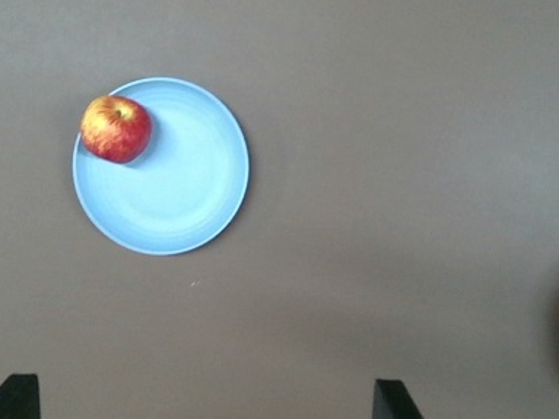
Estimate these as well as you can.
[request] The apple at [116, 127]: how wide? Roughly is fine.
[reply] Approximately 74 mm.
[request] The apple at [116, 127] from the blue plate at [187, 193], distance? Roughly is fine.
[reply] Approximately 123 mm.
